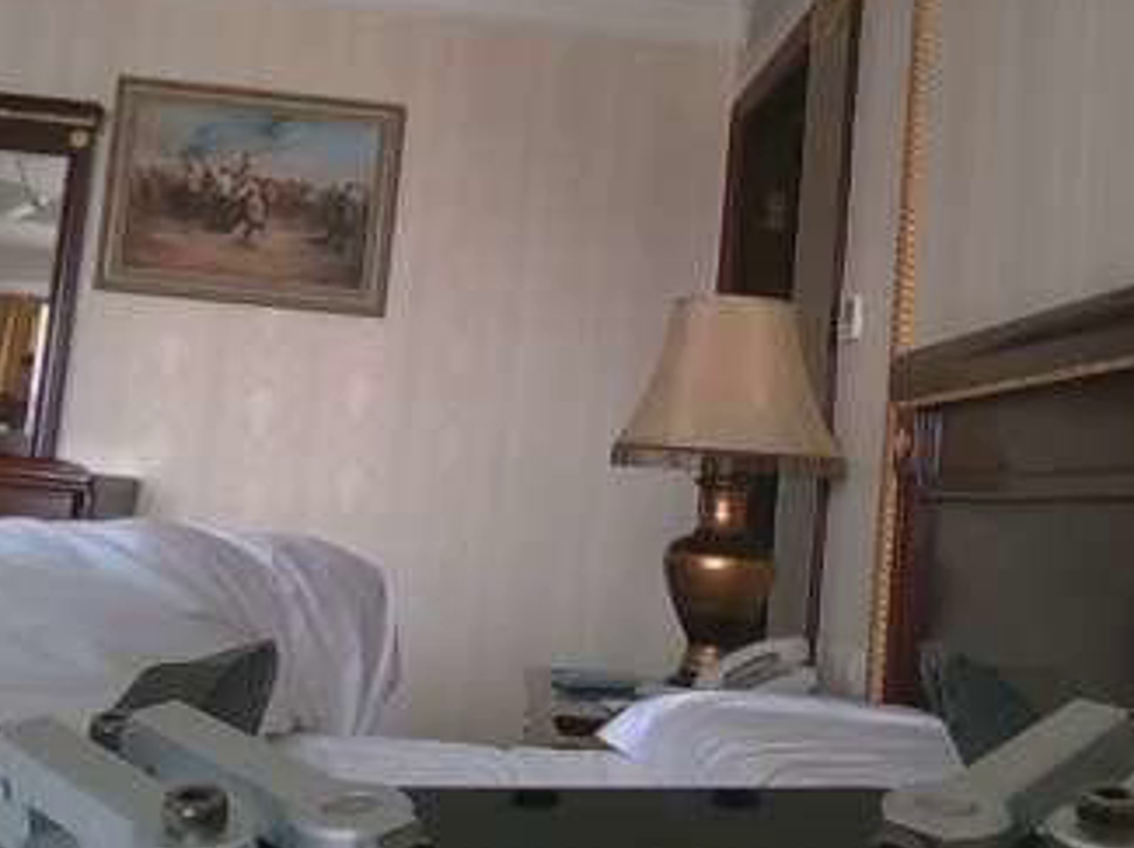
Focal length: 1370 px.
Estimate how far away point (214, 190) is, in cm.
363.3
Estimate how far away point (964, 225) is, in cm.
199.1
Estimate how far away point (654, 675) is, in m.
3.583
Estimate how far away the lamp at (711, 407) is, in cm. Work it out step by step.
Real size ≈ 54.8 cm
Opposite edges: (681, 303), (767, 601)
Size in the image = √((767 − 681)² + (601 − 303)²) = 310 px
Depth = focal length × real size / size in the image = 1370 × 54.8 / 310 = 242.2 cm
